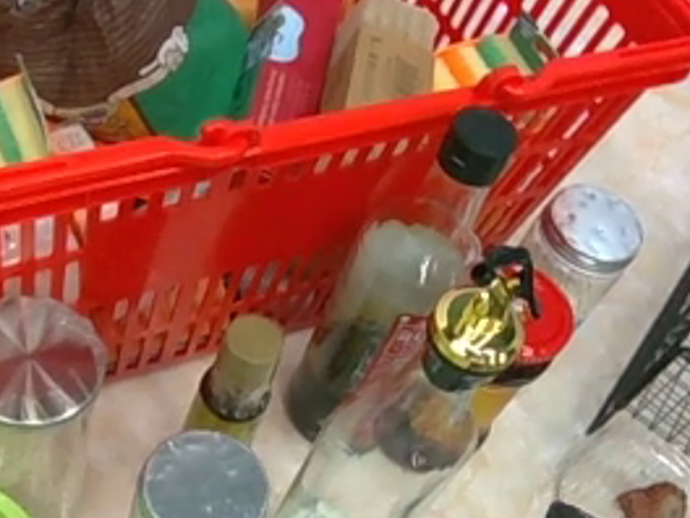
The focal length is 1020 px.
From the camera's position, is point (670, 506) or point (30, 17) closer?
point (30, 17)

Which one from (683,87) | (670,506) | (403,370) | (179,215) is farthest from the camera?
(683,87)

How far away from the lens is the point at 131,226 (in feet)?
1.553

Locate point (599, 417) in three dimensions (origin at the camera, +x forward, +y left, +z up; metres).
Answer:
(0.706, -0.171, -0.108)

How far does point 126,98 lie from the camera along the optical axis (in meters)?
0.596

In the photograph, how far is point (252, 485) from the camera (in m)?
0.440

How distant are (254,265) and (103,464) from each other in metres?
0.150

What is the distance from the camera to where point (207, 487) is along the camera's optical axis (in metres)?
0.432

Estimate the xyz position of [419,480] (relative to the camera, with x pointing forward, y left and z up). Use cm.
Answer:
(42.6, -3.1, -9.3)

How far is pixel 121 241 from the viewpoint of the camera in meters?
0.480

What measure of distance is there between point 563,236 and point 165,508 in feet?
0.940

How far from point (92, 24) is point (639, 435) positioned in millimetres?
442

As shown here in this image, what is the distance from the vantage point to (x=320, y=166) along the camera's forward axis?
0.507 metres

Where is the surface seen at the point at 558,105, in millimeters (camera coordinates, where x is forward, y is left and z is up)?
(547, -106, 75)

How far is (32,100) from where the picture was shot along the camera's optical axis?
19.22 inches

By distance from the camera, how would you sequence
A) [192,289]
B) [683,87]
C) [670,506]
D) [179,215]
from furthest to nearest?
[683,87], [670,506], [192,289], [179,215]

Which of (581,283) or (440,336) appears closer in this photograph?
(440,336)

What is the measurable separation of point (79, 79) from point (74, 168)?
19.8cm

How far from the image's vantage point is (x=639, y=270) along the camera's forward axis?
817 mm

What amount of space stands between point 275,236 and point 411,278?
7.9 centimetres

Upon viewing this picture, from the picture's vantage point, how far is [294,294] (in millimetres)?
628

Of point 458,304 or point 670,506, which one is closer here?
point 458,304

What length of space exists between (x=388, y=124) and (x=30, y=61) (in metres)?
0.227
